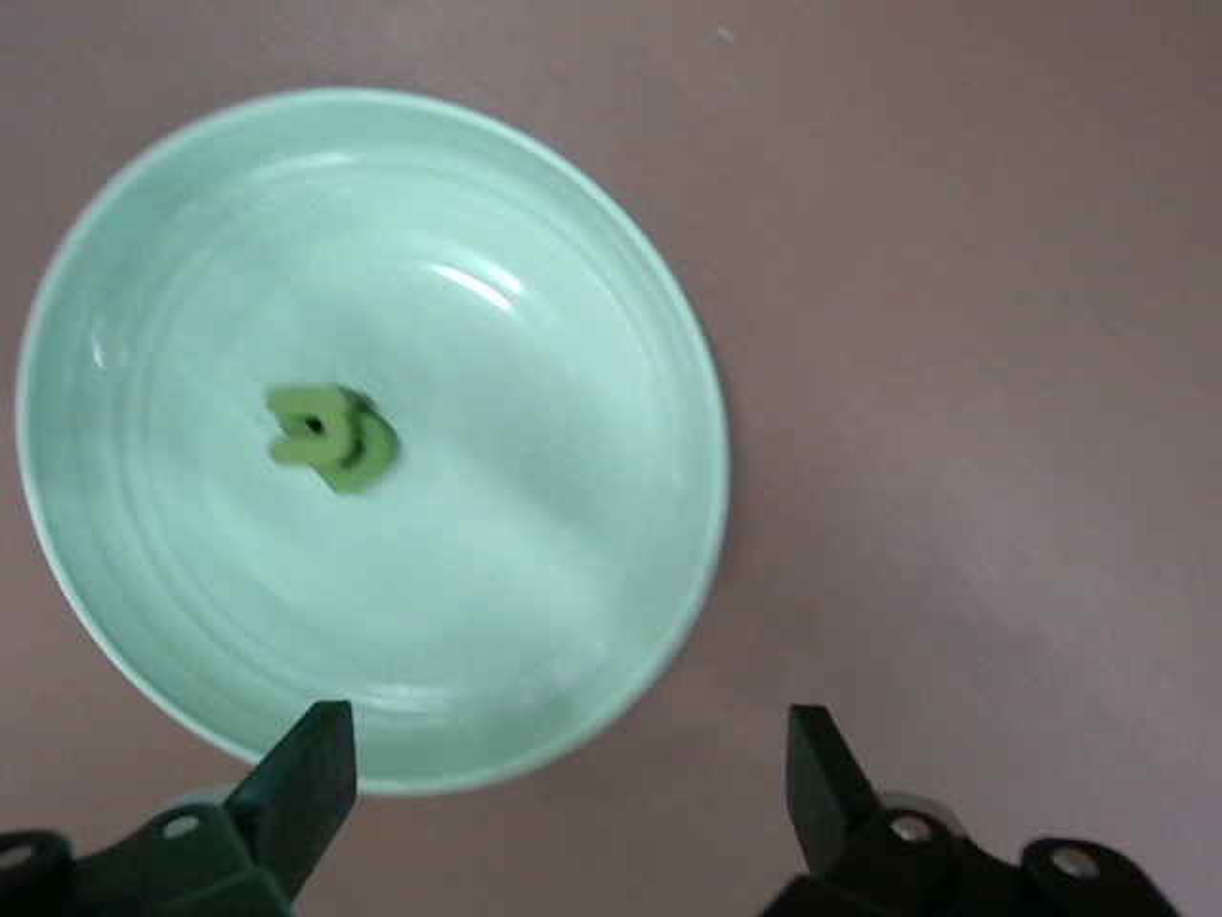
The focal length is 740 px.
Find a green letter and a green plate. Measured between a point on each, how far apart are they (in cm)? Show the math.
Green letter: at (327, 434), depth: about 21.0 cm
Green plate: at (631, 304), depth: about 21.1 cm
Difference across the image: about 9.4 cm
Depth difference = 21.1 - 21.0 = 0.1 cm
Distance = sqrt(difference across the image^2 + depth difference^2) = sqrt(9.4^2 + 0.1^2) = 9.4 cm
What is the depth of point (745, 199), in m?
0.216
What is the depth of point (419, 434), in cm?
22.8
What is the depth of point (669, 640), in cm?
21.1
